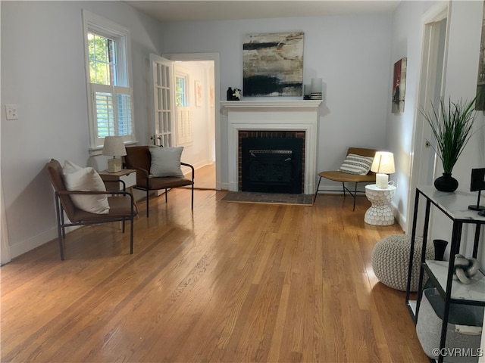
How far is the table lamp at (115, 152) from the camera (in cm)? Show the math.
Edge pixels: (114, 136), (114, 172)
Physical size ≈ 39.3 cm
Size in pixels = 172 − 136 = 36 px
Focal length ≈ 390 px
Distance = focal length × physical size / size in pixels = 390 × 39.3 / 36 = 425.7 cm
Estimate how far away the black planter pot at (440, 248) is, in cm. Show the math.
Edge pixels: (440, 239), (440, 260)
Physical size ≈ 13.2 cm
Size in pixels = 260 − 239 = 21 px
Distance = focal length × physical size / size in pixels = 390 × 13.2 / 21 = 245.1 cm
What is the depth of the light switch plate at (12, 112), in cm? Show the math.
Edge pixels: (11, 104), (11, 120)
Physical size ≈ 13.3 cm
Size in pixels = 120 − 104 = 16 px
Distance = focal length × physical size / size in pixels = 390 × 13.3 / 16 = 324.2 cm
